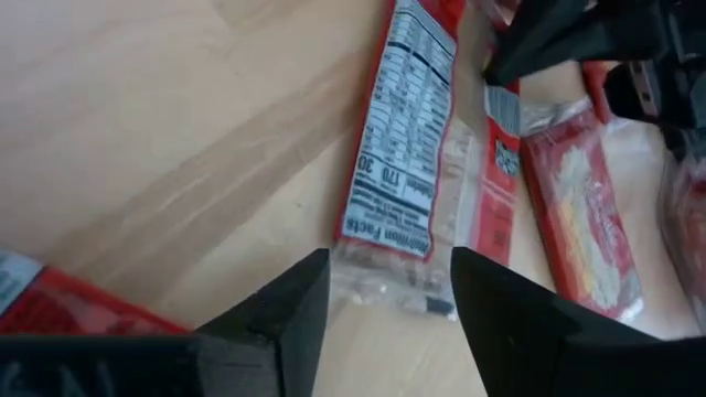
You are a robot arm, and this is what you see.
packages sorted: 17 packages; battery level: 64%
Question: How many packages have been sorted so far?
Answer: 17 packages

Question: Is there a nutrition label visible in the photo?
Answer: Yes, there is.

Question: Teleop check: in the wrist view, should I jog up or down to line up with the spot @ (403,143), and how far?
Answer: 25 millimeters up.

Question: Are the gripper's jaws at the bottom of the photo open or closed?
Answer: The gripper is open, with a clear gap between its jaws.

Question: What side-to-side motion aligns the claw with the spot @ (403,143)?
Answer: 9 millimeters right.

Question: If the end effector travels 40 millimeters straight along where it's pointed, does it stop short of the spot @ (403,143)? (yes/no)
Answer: Yes.

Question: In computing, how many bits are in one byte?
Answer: Eight bits

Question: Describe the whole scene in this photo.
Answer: Several snack-like packages with red and clear wrapping lie on a light wooden-looking surface. Two dark gripper jaws reach in from the bottom edge, and another dark mechanical part enters at the top right.

